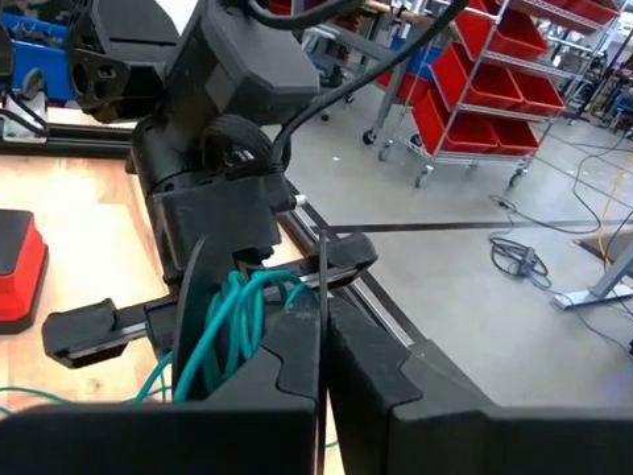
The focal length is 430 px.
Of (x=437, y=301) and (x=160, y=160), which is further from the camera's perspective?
(x=437, y=301)

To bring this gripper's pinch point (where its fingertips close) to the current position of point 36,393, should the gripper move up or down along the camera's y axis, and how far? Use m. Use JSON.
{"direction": "down", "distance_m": 0.093}

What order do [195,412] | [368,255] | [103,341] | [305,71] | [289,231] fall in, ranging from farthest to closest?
[289,231] → [368,255] → [305,71] → [103,341] → [195,412]

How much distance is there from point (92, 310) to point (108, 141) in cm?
47.6

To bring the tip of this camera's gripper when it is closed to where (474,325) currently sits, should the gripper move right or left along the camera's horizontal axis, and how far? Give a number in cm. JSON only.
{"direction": "right", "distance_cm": 66.1}

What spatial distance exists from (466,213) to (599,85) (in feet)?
11.29

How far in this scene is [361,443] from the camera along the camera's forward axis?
2.83 inches

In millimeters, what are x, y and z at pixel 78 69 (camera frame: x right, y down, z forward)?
(-151, -106, 257)

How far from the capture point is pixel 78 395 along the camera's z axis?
0.975ft

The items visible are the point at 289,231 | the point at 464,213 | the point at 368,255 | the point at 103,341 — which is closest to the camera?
the point at 103,341

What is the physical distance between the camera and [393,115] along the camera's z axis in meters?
3.66

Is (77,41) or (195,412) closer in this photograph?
(195,412)

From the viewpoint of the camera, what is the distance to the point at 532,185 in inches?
149.17

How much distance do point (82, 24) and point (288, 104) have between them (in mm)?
151

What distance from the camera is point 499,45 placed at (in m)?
2.67

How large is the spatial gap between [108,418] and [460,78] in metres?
3.06

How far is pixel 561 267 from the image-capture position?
2621mm

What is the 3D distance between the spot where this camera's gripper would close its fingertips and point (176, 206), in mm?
124

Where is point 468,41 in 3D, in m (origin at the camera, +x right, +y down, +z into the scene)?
(0.929, -1.206, 2.701)

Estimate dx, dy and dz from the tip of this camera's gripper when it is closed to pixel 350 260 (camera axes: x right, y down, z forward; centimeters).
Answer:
(1.7, -0.6, 14.0)

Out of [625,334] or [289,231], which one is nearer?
[289,231]

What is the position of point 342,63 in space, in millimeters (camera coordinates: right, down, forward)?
(207, -1465, 3631)

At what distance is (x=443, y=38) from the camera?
118.04 inches

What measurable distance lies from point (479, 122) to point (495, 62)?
0.44 metres

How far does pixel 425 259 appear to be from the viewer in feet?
7.25

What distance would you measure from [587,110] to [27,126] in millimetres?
5919

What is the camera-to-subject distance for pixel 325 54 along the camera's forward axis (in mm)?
3557
